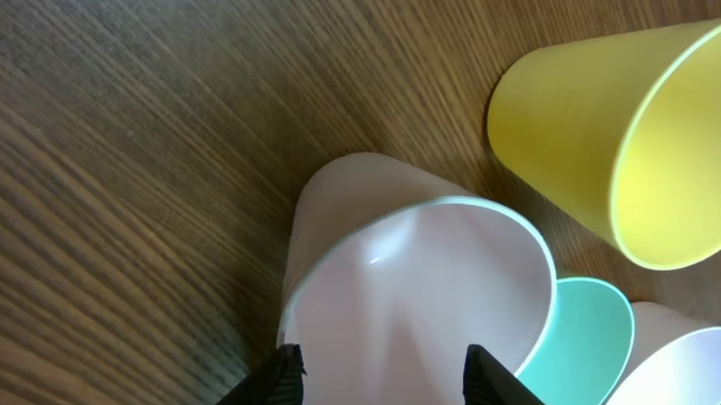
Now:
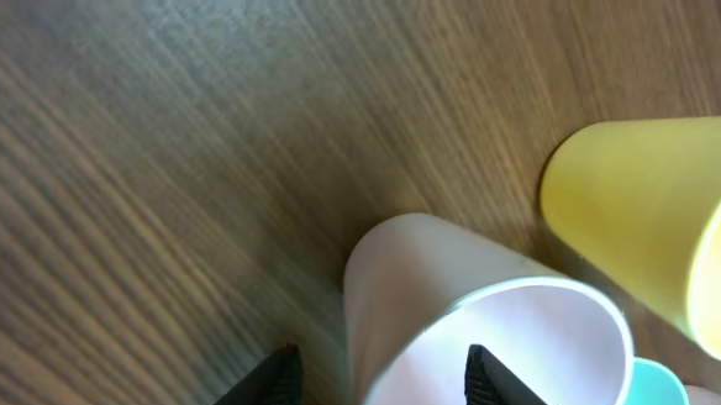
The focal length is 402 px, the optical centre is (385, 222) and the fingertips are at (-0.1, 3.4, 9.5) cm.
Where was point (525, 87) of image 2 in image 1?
[462, 13]
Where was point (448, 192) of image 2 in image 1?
[393, 130]
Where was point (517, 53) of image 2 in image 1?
out of view
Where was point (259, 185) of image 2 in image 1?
[195, 136]
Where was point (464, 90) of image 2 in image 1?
[399, 21]
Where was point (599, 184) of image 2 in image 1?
[535, 109]
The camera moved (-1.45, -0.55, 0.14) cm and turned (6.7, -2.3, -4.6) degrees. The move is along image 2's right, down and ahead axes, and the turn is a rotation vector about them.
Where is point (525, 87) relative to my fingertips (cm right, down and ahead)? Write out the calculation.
In image 1: (462, 13)
Lens distortion: small
Corrected for the turn = (462, 13) rotated by (-6.7, 2.3, 4.6) degrees = (489, 75)
Disparity in x = 489 − 525 = -36 px
Pixels from centre = 489 − 385 = 104 px
Depth = (focal length × move right − pixels from centre × move ahead) / disparity = (402 × (-1.45) − 104 × 0.14) / (-36) = (-582.9 − 14.56) / (-36) = -597.46 / (-36) = 16.6 cm
Right of the camera = (x − centre x) × depth / focal length = (525 − 385) × 16.6 / 402 = 5.8 cm
Down from the camera = (y − centre y) × depth / focal length = (87 − 222) × 16.6 / 402 = -5.6 cm
Offset = (right, down, depth) − fingertips = (5.8, -5.6, 16.6) − (-0.1, 3.4, 9.5) = (5.9, -9.0, 7.1) cm
Between the fingers? no
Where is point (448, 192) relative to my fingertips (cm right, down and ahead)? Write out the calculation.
In image 1: (393, 130)
Lens distortion: small
Corrected for the turn = (393, 130) rotated by (-6.7, 2.3, 4.6) degrees = (414, 180)
Disparity in x = 414 − 448 = -34 px
Pixels from centre = 414 − 385 = 29 px
Depth = (focal length × move right − pixels from centre × move ahead) / disparity = (402 × (-1.45) − 29 × 0.14) / (-34) = (-582.9 − 4.06) / (-34) = -586.96 / (-34) = 17.3 cm
Right of the camera = (x − centre x) × depth / focal length = (448 − 385) × 17.3 / 402 = 2.7 cm
Down from the camera = (y − centre y) × depth / focal length = (192 − 222) × 17.3 / 402 = -1.3 cm
Offset = (right, down, depth) − fingertips = (2.7, -1.3, 17.3) − (-0.1, 3.4, 9.5) = (2.8, -4.7, 7.8) cm
Between the fingers? no
